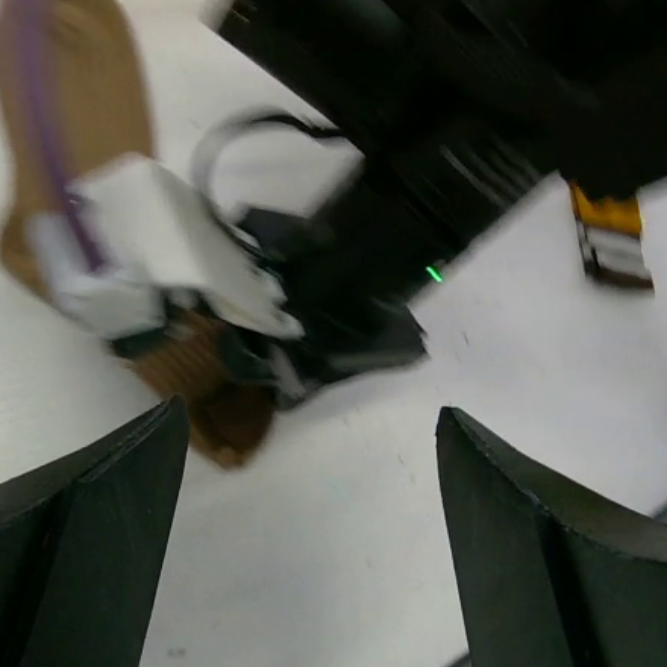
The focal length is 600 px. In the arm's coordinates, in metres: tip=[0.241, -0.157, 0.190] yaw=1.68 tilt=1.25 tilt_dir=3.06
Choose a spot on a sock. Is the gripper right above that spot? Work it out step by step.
Sock: at (81, 103)
Going straight down, the gripper lands at: (151, 478)
Offset right in the image ≈ -0.062 m
Offset up in the image ≈ 0.194 m
Image right, in the arm's axes = (cos(yaw), sin(yaw)) = (cos(1.68), sin(1.68)) = (-0.109, 0.994)
Image up, in the arm's axes = (-sin(yaw), cos(yaw)) = (-0.994, -0.109)
Move = offset right × image right + offset up × image up = -0.062 × (-0.109, 0.994) + 0.194 × (-0.994, -0.109) = (-0.186, -0.083) m
Target = tip + move = (0.241, -0.157) + (-0.186, -0.083) = (0.055, -0.240) m
Distance to move = √((-0.186)² + (-0.083)²) = 0.204 m
Lined up (within 0.02 m)? 0.204 ≥ 0.02, so no
